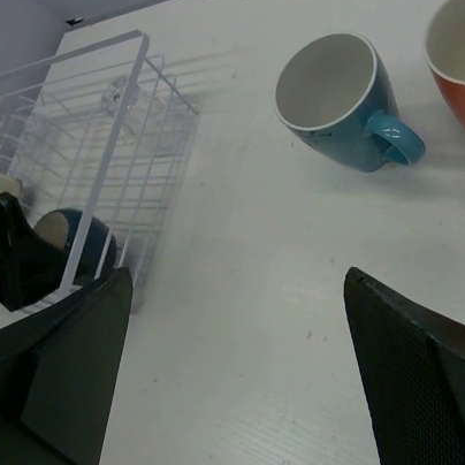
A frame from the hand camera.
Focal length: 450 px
[request] What is the longest dimension of the light-blue mug at <336, 103>? (Unit: millimetres)
[reply] 112 mm
[request] Hey, how wide's the light-blue mug at <336, 103>? (Unit: millimetres)
[reply] 70 mm
[request] Who's farther from the camera here, the dish rack or the light-blue mug at <336, 103>?
[reply] the dish rack
